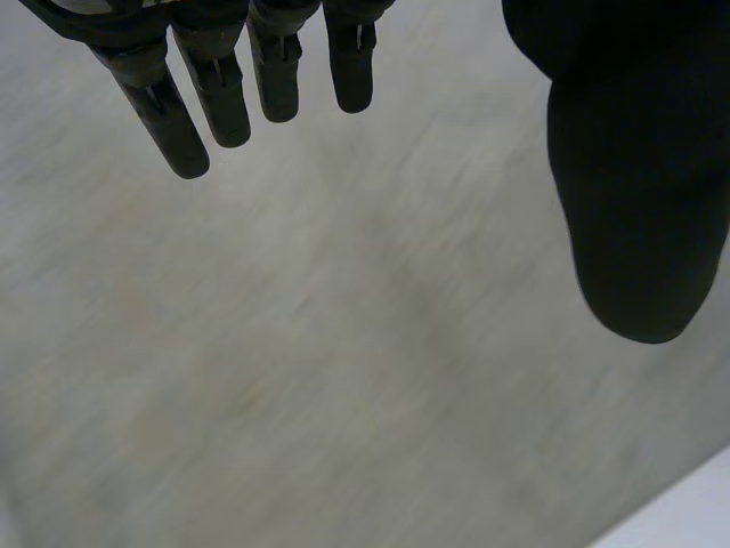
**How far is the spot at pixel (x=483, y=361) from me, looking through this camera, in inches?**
Estimated at 26.4 inches.

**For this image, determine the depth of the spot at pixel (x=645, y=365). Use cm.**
Maybe 70.8 centimetres.

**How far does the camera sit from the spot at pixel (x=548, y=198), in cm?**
It's roughly 74.6 centimetres from the lens.

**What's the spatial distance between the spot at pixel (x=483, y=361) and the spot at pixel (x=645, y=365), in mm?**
Around 273 millimetres.

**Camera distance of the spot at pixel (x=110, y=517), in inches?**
The spot at pixel (x=110, y=517) sits about 21.9 inches away.

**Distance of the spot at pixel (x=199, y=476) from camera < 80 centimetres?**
yep

